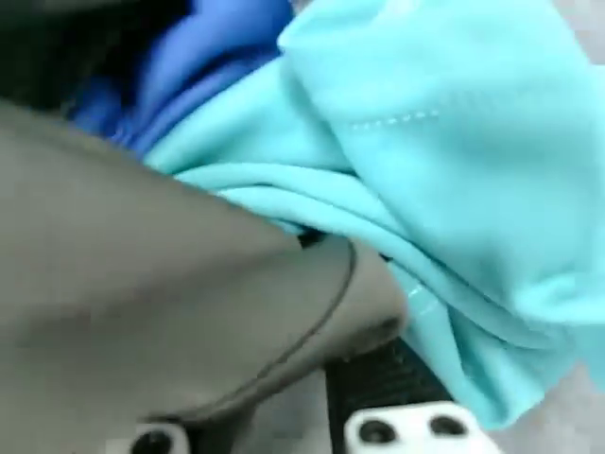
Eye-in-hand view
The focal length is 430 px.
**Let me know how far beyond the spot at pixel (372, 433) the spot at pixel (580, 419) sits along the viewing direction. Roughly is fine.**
6cm

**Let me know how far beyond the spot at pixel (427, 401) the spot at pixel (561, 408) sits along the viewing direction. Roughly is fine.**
5cm

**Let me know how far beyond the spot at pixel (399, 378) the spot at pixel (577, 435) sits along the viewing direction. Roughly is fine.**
5cm

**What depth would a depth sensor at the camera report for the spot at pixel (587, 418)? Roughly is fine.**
14cm

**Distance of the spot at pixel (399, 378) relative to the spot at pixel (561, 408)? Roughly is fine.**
8cm

